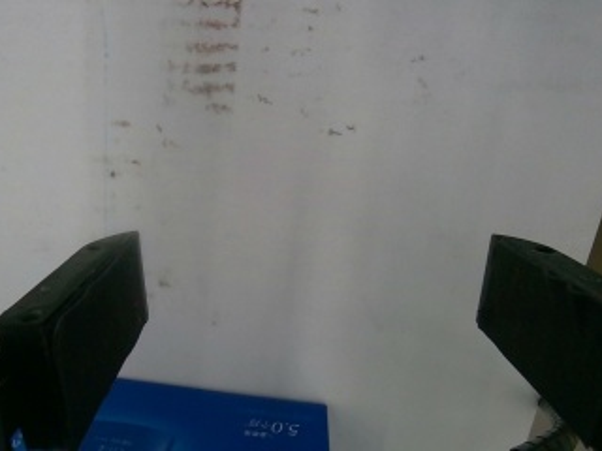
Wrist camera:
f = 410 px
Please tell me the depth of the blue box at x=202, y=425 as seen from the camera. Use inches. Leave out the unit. 9.9
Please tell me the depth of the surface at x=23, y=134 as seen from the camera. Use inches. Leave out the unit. 9.4
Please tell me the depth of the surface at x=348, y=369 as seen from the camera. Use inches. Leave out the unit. 10.9
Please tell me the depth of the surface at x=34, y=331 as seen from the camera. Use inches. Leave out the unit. 2.3
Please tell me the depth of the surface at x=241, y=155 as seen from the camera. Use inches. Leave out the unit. 9.6
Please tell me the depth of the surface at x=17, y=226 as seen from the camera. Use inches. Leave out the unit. 10.0
